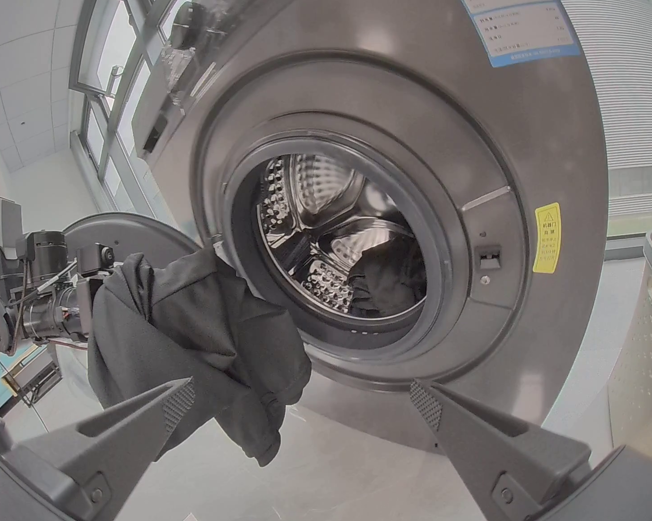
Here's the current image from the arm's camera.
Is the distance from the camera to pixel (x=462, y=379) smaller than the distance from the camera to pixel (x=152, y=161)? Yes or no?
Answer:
yes
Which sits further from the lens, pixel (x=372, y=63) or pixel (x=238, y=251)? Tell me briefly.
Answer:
Pixel (x=238, y=251).
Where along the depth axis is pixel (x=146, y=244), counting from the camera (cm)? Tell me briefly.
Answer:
30.9 cm from the camera.
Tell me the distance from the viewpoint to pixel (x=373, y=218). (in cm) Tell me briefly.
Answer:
52.1 cm or so.
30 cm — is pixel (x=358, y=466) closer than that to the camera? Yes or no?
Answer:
no
